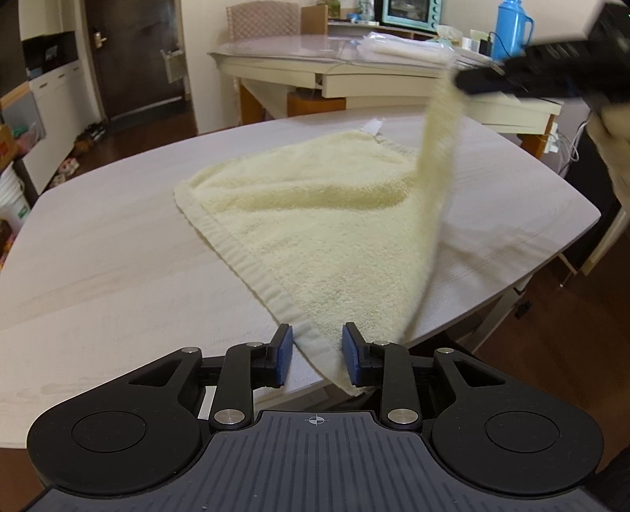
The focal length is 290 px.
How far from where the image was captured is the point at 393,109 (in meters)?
0.469

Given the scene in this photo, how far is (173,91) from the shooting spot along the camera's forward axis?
96.55 inches

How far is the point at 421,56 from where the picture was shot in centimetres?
45.8

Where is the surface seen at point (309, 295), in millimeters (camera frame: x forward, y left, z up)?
(191, 4, -23)

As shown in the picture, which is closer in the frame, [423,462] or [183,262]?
[423,462]

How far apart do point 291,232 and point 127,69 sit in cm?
330.3

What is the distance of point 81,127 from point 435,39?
2931 millimetres

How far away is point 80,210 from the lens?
0.266 meters

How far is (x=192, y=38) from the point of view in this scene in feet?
4.060

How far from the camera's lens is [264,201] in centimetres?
26.3

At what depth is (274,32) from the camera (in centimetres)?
128.9

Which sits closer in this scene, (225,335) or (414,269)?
(225,335)

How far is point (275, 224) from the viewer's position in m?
0.241

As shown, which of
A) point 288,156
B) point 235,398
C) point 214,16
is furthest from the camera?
point 214,16

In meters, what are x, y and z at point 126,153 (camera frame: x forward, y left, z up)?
(1.770, 1.414, 0.794)

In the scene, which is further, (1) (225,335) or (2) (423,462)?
(1) (225,335)

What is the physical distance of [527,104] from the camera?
584 mm

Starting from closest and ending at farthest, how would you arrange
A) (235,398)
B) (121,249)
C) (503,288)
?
(235,398)
(503,288)
(121,249)

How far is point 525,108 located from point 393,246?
0.783m

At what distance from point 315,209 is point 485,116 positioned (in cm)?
60.9

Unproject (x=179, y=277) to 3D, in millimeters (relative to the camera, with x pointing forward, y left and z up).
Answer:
(202, 101, -13)

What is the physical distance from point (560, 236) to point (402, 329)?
0.784 feet

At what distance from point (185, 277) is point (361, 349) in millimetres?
148
